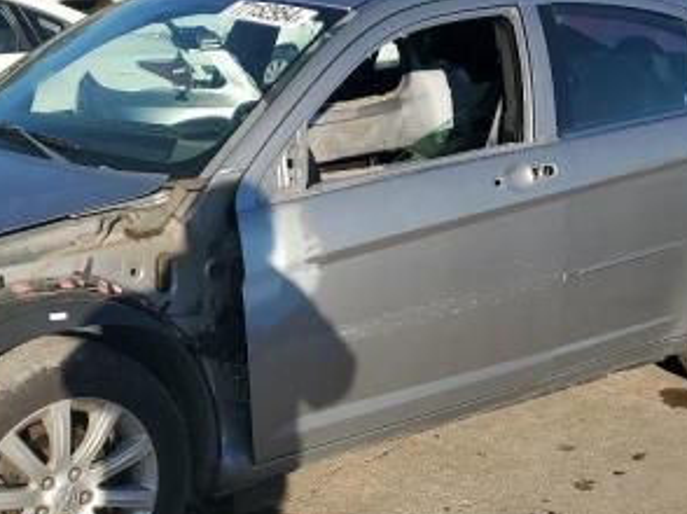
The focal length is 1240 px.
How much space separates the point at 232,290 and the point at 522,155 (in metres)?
1.19

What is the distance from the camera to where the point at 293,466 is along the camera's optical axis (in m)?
3.66

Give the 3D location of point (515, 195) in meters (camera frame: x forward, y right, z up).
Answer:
(4.04, 0.54, 0.20)

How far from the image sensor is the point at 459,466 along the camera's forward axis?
14.5 feet

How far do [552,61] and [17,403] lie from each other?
2199mm

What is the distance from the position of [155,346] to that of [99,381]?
223 mm

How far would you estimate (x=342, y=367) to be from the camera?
3.66 m

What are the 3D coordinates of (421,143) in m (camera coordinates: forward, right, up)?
(4.14, 0.25, 0.37)

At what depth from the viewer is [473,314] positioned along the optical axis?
13.1 ft

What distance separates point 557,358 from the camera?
14.2 ft

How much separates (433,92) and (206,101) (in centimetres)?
84

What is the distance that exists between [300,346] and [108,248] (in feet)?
2.07

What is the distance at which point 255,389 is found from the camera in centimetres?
347

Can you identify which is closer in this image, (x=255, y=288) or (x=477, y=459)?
(x=255, y=288)

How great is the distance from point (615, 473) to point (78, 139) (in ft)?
7.17

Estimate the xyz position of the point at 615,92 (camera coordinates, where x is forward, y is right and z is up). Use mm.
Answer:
(4474, 937, 571)

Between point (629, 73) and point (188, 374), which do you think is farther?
point (629, 73)

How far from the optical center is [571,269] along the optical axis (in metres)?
4.24

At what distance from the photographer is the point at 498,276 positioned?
4.03 metres

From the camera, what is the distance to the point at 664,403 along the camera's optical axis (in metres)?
5.13

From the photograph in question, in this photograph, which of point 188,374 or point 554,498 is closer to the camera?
point 188,374
